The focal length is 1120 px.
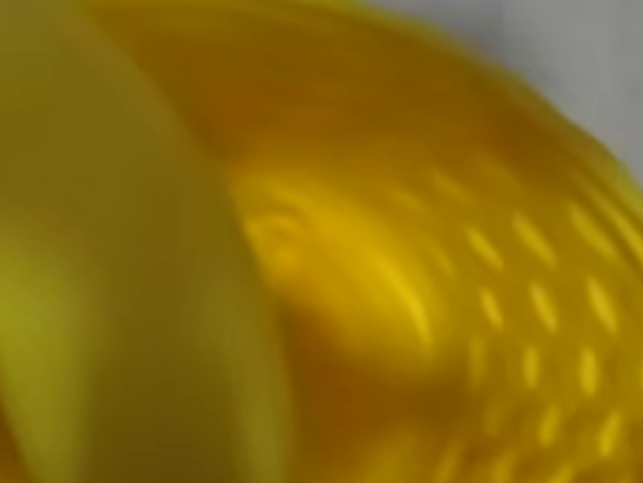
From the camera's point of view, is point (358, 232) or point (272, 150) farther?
point (358, 232)

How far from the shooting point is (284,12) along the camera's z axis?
0.693 feet

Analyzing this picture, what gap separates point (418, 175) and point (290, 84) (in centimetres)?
4.7

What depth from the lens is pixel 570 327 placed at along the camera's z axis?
0.262m

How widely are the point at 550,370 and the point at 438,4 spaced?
116 millimetres

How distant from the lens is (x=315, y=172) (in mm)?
289

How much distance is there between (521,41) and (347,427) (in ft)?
0.416

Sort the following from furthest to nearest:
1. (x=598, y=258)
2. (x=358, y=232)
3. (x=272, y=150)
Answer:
(x=358, y=232) → (x=272, y=150) → (x=598, y=258)

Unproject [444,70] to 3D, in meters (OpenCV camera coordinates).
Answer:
(0.025, -0.034, 0.220)

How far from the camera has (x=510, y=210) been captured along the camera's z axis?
0.258 metres

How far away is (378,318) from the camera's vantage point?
0.305 metres

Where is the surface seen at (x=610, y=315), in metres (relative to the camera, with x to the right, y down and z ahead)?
(0.066, 0.016, 0.249)

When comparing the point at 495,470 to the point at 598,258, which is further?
the point at 495,470

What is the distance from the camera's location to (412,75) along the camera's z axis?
227mm

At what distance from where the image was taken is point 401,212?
0.290 metres

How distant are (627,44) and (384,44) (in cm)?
15.1

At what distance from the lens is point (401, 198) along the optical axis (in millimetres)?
285

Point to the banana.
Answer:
[81, 281]
